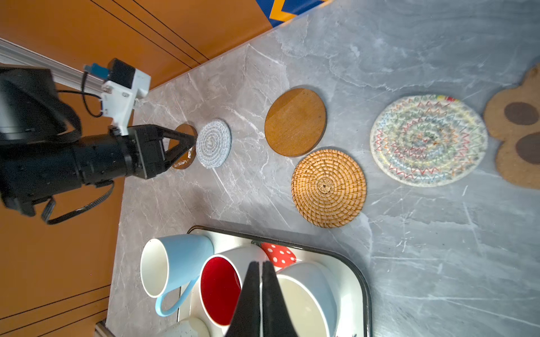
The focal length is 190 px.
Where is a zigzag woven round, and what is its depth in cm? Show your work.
Position in the image: (428, 139)
Opposite edges: (429, 94), (429, 187)
Size in the image = 187 - 94 = 93 px
True size ~ 10.3 cm
Depth = focal length * true size / size in the image = 190 * 10.3 / 93 = 21.0 cm
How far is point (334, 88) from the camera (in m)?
0.30
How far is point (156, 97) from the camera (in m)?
0.61
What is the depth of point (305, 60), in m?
0.33
